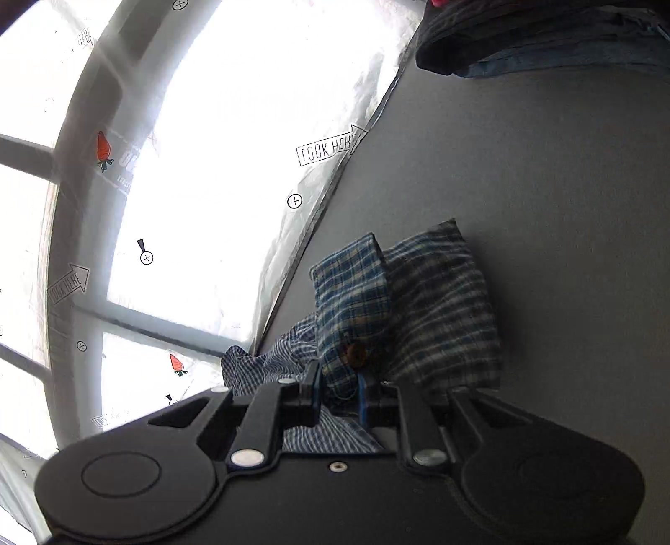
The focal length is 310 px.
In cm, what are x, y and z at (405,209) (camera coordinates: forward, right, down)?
(33.4, 7.0, -9.0)

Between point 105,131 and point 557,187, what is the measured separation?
0.60 meters

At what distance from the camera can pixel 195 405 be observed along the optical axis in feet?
0.26

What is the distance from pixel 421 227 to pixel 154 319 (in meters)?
0.53

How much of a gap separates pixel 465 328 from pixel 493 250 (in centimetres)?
9.6

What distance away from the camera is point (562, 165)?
0.564ft

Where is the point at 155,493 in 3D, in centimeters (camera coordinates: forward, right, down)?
(4.0, -3.3, 3.6)

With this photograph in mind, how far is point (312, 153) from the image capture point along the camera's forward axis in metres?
0.52

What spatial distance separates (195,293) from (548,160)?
583mm

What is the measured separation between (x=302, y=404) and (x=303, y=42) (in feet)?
1.80

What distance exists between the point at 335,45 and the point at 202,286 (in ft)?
1.66

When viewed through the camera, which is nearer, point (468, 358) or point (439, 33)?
point (468, 358)

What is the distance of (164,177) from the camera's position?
1.433 feet

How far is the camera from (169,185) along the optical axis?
447 millimetres

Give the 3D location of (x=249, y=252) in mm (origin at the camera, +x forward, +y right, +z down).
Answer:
(560, -173, -71)

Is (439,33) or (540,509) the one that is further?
(439,33)

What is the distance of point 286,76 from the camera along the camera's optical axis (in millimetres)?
427

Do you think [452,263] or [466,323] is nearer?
[466,323]

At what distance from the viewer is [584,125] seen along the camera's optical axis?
0.507 feet

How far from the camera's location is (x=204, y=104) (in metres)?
0.41

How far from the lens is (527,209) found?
0.20 metres

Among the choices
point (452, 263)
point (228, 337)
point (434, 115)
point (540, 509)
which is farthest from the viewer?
point (228, 337)

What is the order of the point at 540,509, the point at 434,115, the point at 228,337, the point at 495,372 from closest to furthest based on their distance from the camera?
the point at 540,509, the point at 495,372, the point at 434,115, the point at 228,337
